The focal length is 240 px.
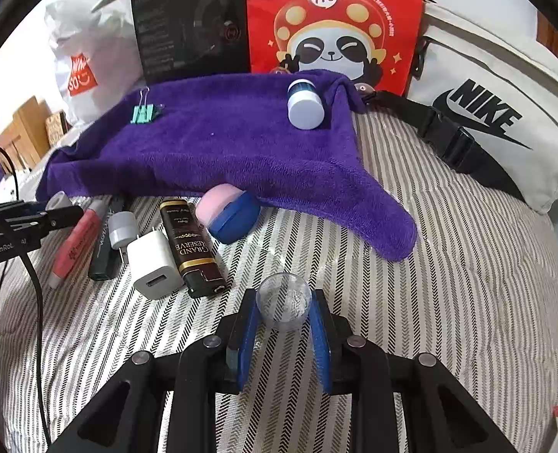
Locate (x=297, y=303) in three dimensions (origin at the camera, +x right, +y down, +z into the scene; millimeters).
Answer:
(9, 39, 116)

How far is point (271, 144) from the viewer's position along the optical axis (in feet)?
0.692

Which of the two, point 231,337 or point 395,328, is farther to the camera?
point 395,328

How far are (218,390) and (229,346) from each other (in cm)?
1.7

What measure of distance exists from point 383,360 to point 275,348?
60 mm

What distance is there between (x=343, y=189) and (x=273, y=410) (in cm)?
12.7

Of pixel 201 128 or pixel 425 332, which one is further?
pixel 201 128

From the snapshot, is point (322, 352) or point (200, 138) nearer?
point (322, 352)

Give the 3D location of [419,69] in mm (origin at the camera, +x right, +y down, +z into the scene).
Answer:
(189, -218, 228)

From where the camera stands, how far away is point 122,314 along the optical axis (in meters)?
0.117

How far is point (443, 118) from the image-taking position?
19.7cm

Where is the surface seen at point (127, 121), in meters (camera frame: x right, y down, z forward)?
(-0.231, -0.162, 0.280)

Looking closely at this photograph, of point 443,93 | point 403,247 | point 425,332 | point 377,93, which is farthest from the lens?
point 377,93

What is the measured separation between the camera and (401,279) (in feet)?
0.423

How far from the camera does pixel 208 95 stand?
29.1 cm

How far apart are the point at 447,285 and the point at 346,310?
74mm

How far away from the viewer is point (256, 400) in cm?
9.1

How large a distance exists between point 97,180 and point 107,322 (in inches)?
5.35

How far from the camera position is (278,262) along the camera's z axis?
14.0 centimetres

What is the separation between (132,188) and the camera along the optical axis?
0.173 m

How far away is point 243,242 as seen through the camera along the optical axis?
0.490ft

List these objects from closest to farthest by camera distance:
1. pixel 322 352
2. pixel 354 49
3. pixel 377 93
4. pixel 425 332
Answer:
pixel 322 352 → pixel 425 332 → pixel 354 49 → pixel 377 93

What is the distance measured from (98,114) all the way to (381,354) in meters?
0.542
